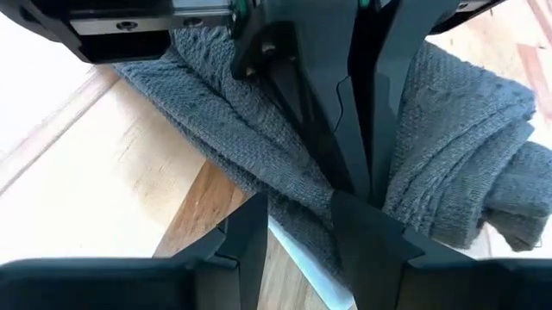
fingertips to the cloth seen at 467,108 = right by 6.1cm; up by 3.7cm; forward by 0.8cm
